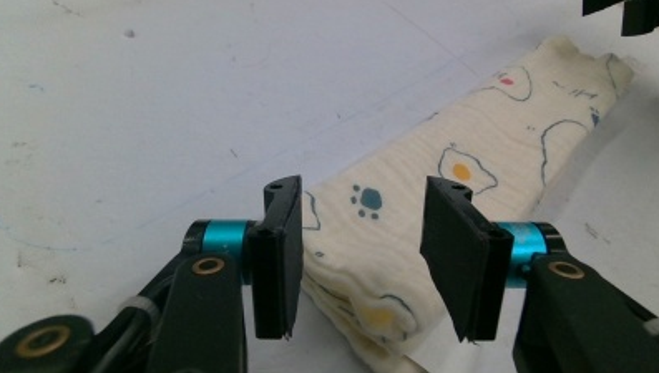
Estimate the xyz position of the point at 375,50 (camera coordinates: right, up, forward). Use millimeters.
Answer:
(33, 96, 256)

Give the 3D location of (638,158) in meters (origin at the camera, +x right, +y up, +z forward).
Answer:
(0.224, 0.020, 0.259)

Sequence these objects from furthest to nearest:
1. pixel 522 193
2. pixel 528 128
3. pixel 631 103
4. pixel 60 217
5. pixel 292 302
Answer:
pixel 631 103
pixel 528 128
pixel 522 193
pixel 60 217
pixel 292 302

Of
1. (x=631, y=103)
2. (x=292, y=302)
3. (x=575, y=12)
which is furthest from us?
(x=575, y=12)

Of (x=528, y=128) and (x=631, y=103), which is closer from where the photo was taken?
(x=528, y=128)

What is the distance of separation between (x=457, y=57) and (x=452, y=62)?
1.0 cm

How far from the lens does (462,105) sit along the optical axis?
0.21m

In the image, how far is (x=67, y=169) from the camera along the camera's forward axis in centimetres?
15.0

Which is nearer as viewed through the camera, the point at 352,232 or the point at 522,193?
the point at 352,232

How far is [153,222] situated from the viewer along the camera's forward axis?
0.479ft

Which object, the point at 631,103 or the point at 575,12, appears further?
the point at 575,12

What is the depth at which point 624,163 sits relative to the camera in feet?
0.82

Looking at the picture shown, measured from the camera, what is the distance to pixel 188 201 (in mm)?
155

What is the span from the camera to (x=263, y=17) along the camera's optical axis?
24.5 centimetres

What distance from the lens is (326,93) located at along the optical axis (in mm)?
216

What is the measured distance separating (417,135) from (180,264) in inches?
5.66

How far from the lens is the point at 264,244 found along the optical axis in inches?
2.83

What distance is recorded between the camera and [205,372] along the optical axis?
0.152 feet

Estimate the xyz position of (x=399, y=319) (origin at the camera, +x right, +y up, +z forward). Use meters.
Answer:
(0.022, -0.042, 0.113)

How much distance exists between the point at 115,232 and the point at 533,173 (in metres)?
0.19

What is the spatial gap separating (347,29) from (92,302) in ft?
0.75

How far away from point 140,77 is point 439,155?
16.0 centimetres

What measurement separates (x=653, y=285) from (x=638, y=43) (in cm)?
32.4
